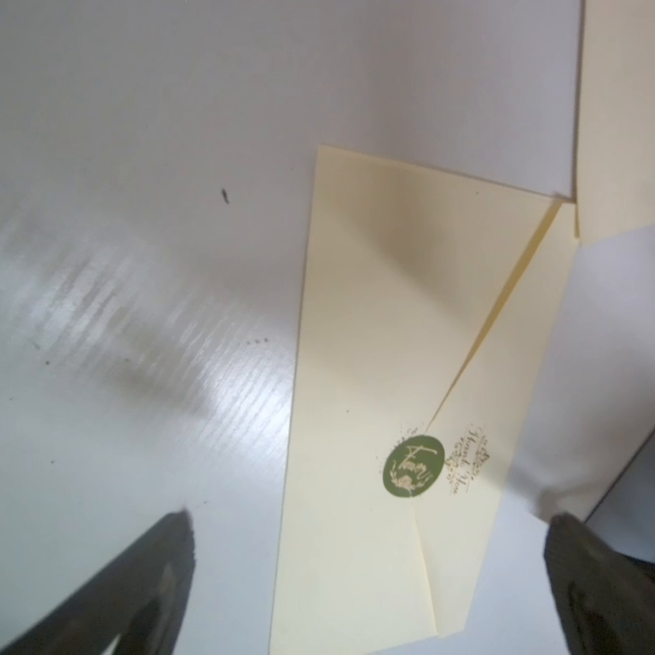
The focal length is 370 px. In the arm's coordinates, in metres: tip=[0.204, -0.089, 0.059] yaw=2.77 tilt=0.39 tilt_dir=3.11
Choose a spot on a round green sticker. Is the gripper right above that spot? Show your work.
Round green sticker: at (413, 465)
Spot straight below the gripper: (322, 420)
Error right in the picture ≈ 0.039 m
Error up in the picture ≈ -0.030 m
Picture right, in the arm's axes = (cos(yaw), sin(yaw)) = (cos(2.77), sin(2.77)) = (-0.932, 0.363)
Picture up, in the arm's axes = (-sin(yaw), cos(yaw)) = (-0.363, -0.932)
Move = error right · picture right + error up · picture up = 0.039 · (-0.932, 0.363) + (-0.030) · (-0.363, -0.932) = (-0.025, 0.042) m
New position = tip + move = (0.204, -0.089) + (-0.025, 0.042) = (0.179, -0.047) m
Length of the move = √((-0.025)² + 0.042²) = 0.049 m
Lined up (within 0.02 m)? 0.049 ≥ 0.02, so no
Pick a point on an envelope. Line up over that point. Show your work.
Envelope: at (439, 255)
Spot straight below the gripper: (322, 420)
Error right in the picture ≈ 0.047 m
Error up in the picture ≈ 0.057 m
Picture right, in the arm's axes = (cos(yaw), sin(yaw)) = (cos(2.77), sin(2.77)) = (-0.932, 0.363)
Picture up, in the arm's axes = (-sin(yaw), cos(yaw)) = (-0.363, -0.932)
Move = error right · picture right + error up · picture up = 0.047 · (-0.932, 0.363) + 0.057 · (-0.363, -0.932) = (-0.064, -0.036) m
New position = tip + move = (0.204, -0.089) + (-0.064, -0.036) = (0.140, -0.125) m
Length of the move = √((-0.064)² + (-0.036)²) = 0.073 m
Lined up to begin with (within 0.02 m)? 0.073 ≥ 0.02, so no
